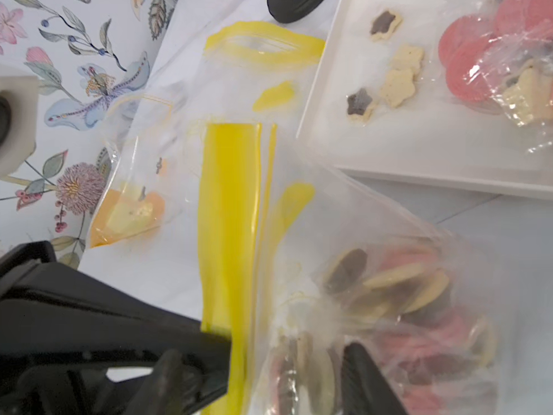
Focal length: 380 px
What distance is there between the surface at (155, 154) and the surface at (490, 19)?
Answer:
approx. 464 millimetres
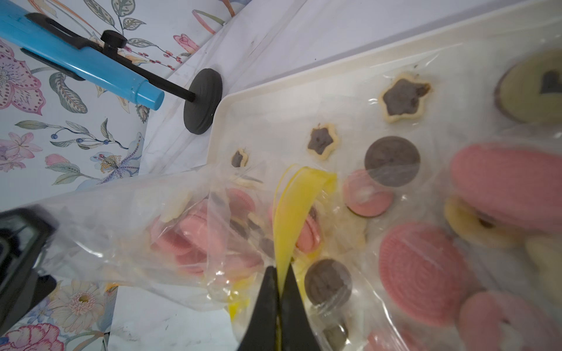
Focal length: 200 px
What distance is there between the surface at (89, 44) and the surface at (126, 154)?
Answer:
approx. 505 millimetres
